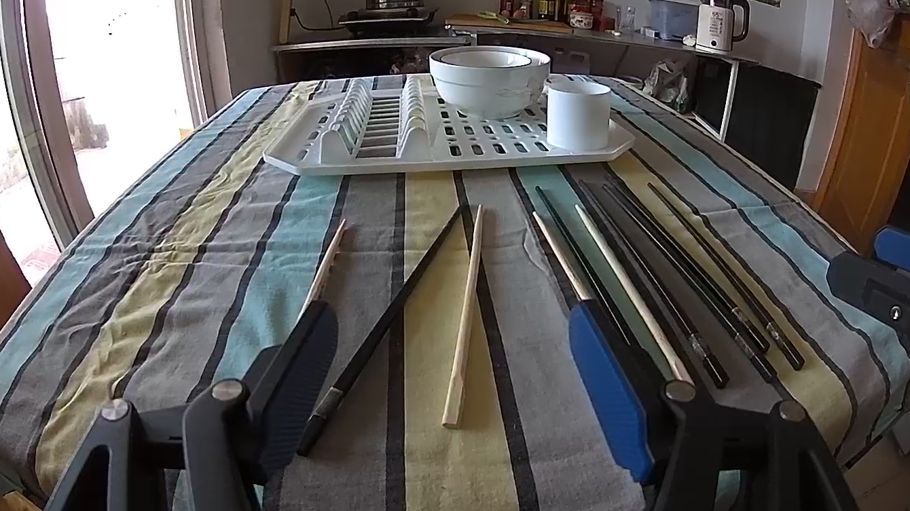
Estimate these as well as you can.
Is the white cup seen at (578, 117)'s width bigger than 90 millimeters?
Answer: No
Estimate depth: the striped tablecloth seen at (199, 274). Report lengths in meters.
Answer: It's 0.254 meters away.
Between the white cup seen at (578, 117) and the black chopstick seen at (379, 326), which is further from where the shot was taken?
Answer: the white cup
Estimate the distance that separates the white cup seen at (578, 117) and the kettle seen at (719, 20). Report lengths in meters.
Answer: That's roughly 1.277 meters.
